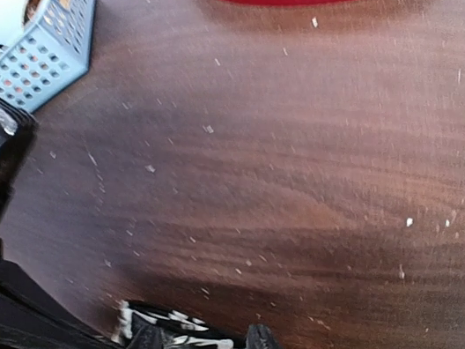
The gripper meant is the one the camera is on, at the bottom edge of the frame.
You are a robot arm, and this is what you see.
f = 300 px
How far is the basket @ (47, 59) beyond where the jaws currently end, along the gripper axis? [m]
0.218
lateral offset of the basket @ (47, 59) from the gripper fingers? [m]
0.152 left
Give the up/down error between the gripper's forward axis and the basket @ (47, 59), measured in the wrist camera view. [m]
0.095 up
